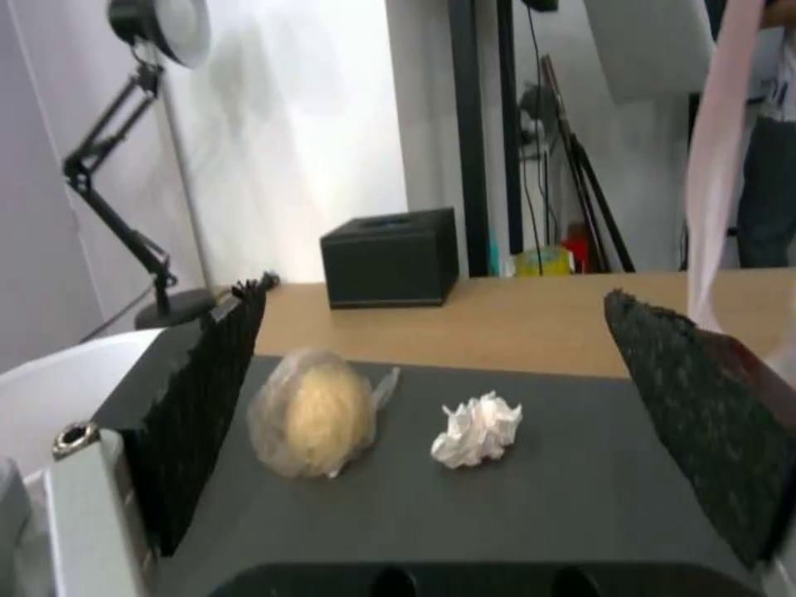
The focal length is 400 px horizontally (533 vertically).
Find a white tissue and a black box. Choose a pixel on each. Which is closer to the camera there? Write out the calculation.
White tissue: at (482, 425), depth ≈ 32.3 cm
Black box: at (396, 259), depth ≈ 62.5 cm
Depths: 32.3 < 62.5
Closer: white tissue
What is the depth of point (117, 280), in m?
1.093
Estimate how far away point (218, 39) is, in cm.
82.5
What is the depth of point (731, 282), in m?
0.514
